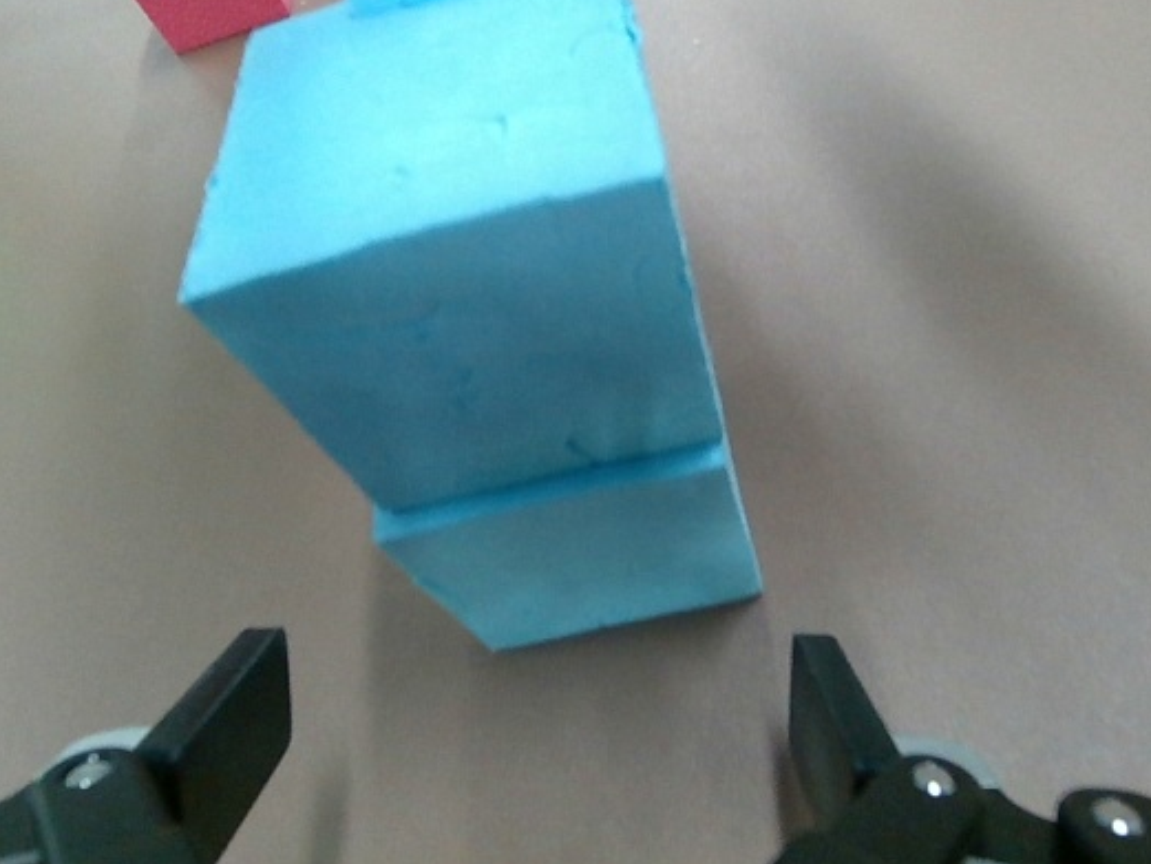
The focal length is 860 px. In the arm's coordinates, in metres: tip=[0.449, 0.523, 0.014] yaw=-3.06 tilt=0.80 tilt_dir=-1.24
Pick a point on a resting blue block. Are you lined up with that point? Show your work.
Resting blue block: at (438, 255)
Spot straight below the gripper: (585, 692)
Gap right in the picture ≈ 0.013 m, ignoring height (the point only appears left of the landing spot because of the viewpoint)
Gap up in the picture ≈ 0.020 m
Picture right, in the arm's axes = (cos(yaw), sin(yaw)) = (cos(-3.06), sin(-3.06)) = (-0.997, -0.082)
Picture up, in the arm's axes = (-sin(yaw), cos(yaw)) = (0.082, -0.997)
Move = gap right × picture right + gap up × picture up = 0.013 × (-0.997, -0.082) + 0.020 × (0.082, -0.997) = (-0.011, -0.021) m
Target = tip + move = (0.449, 0.523) + (-0.011, -0.021) = (0.438, 0.502) m
Distance to move = √((-0.011)² + (-0.021)²) = 0.024 m
Lined up (within 0.02 m)? 0.024 ≥ 0.02, so no
